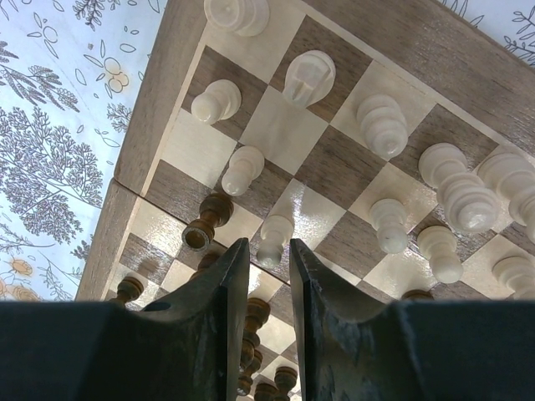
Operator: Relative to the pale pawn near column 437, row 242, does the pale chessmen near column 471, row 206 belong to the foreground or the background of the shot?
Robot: the foreground
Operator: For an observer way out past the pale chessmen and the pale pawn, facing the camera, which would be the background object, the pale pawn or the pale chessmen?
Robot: the pale chessmen
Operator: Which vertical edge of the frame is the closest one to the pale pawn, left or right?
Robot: right
